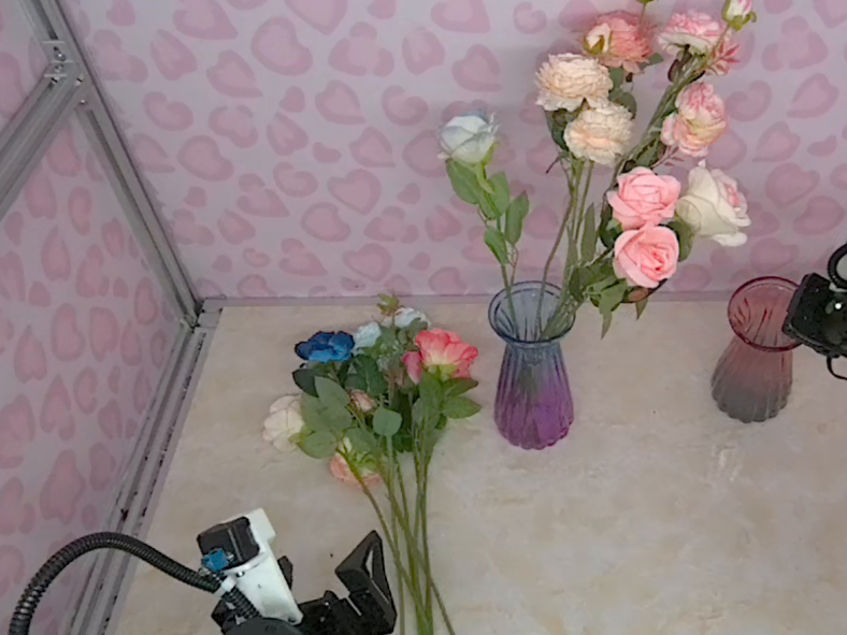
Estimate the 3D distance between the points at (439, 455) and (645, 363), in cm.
33.4
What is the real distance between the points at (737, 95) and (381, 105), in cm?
45.3
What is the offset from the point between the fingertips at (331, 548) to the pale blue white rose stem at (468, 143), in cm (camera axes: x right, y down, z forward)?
11.0, -39.7, 13.8
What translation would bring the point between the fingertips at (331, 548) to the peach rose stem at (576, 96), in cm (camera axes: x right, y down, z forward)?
22.1, -42.6, 7.5
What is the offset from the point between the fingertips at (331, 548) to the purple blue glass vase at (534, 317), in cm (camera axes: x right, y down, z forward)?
18.1, -22.0, 25.0
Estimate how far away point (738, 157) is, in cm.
108.6
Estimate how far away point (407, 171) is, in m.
1.100
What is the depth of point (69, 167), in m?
0.985
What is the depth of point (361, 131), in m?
1.048
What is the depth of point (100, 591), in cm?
98.0
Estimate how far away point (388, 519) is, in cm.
96.8
